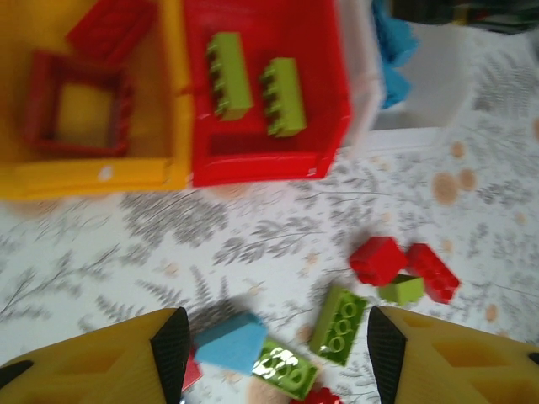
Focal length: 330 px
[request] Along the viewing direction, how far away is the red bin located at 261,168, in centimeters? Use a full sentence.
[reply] From where the picture was taken, the red bin located at 261,168 is about 26.2 centimeters away.
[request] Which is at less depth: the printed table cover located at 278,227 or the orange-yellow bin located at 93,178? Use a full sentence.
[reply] In this photo, of the printed table cover located at 278,227 and the orange-yellow bin located at 93,178, the one closer to the camera is the orange-yellow bin.
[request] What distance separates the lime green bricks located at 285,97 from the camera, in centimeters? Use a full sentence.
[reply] The range from the camera to the lime green bricks located at 285,97 is 28.1 centimeters.
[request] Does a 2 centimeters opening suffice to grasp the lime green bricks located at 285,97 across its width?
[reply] no
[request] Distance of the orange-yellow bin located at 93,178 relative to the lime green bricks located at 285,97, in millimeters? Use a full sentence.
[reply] As the crow flies, the lime green bricks located at 285,97 to the orange-yellow bin located at 93,178 is 163 millimeters.
